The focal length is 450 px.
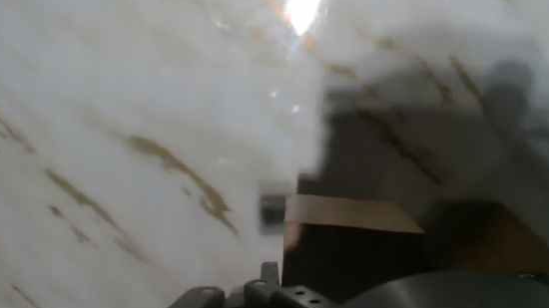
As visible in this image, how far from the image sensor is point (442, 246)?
1.121 feet

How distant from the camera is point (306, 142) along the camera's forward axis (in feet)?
1.087

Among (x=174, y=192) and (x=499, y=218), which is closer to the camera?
(x=499, y=218)

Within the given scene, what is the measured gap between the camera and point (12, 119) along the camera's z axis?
345mm

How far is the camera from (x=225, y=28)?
1.042 feet

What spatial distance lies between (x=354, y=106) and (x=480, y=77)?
86 millimetres

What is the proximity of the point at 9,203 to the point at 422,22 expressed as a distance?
1.125 ft

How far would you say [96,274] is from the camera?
0.371 m

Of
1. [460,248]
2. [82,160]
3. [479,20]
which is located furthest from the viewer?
[82,160]

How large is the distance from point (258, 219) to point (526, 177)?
7.72 inches

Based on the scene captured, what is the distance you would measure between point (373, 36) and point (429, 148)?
0.089 metres

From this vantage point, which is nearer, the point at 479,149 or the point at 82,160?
the point at 479,149

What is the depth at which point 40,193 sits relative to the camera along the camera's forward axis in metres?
0.357

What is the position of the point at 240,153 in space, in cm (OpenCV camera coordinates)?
(-2.6, -0.1, 33.7)

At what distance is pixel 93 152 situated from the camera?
0.346 metres

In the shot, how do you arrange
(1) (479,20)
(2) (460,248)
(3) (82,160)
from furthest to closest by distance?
(3) (82,160), (2) (460,248), (1) (479,20)

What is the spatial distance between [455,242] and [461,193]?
0.038m

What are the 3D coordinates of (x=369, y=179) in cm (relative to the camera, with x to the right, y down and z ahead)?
(7.0, 1.9, 33.4)

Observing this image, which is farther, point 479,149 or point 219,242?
point 219,242

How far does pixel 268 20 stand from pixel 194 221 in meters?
0.162

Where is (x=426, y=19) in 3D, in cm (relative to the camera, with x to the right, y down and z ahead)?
(10.2, -9.0, 30.7)

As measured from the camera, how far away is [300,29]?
314 millimetres

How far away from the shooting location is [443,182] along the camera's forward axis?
0.331 meters
